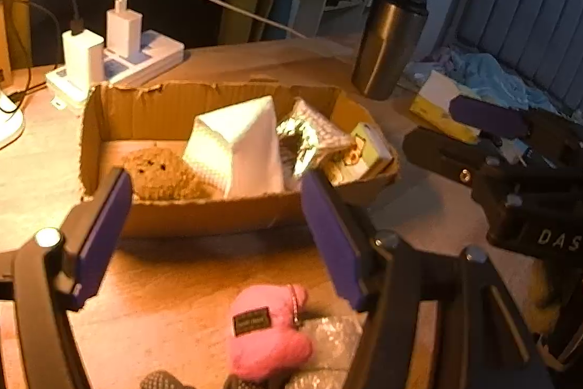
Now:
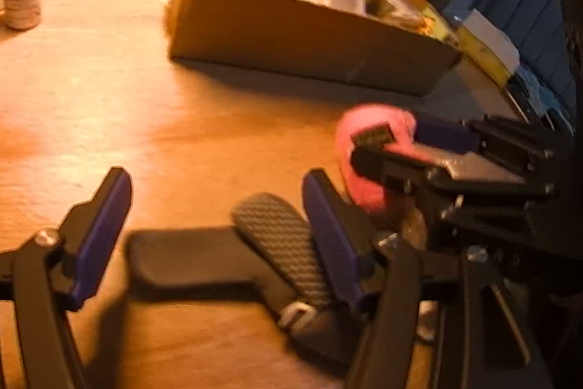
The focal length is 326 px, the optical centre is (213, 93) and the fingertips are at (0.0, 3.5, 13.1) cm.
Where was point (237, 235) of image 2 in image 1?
out of view
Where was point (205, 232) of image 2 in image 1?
out of view
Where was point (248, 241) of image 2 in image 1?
out of view
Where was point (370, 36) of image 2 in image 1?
[275, 204]
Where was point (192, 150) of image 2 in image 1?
[113, 331]
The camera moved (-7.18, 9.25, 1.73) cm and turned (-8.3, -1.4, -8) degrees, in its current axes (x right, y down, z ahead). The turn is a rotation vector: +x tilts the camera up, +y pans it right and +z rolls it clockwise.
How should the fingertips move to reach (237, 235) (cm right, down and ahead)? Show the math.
Same point in image 1: out of view, so can't triangulate
Depth by eye ~ 13.5 cm
Right of the camera ~ 1.0 cm
Down from the camera ~ 6.3 cm
Offset = (right, down, depth) - fingertips = (1.0, 6.3, 13.5) - (0.0, 3.5, 13.1) = (1.0, 2.8, 0.4) cm
Is that point where the fingertips would close? no
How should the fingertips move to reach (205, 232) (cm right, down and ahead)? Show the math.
Same point in image 1: out of view, so can't triangulate
Depth by eye ~ 13.5 cm
Right of the camera ~ -0.4 cm
Down from the camera ~ 6.2 cm
Offset = (right, down, depth) - fingertips = (-0.4, 6.2, 13.5) - (0.0, 3.5, 13.1) = (-0.4, 2.7, 0.4) cm
Is that point where the fingertips would close? no
